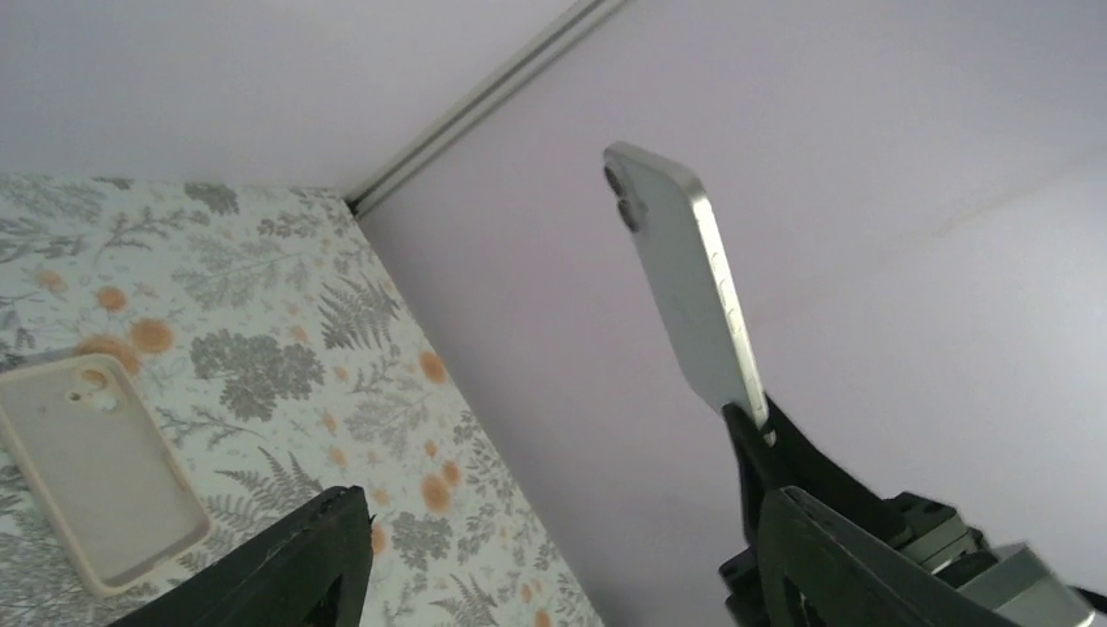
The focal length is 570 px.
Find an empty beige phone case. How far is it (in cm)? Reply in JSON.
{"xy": [98, 470], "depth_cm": 36.0}
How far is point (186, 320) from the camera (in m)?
0.469
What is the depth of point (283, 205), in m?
0.649
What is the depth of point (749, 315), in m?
0.688
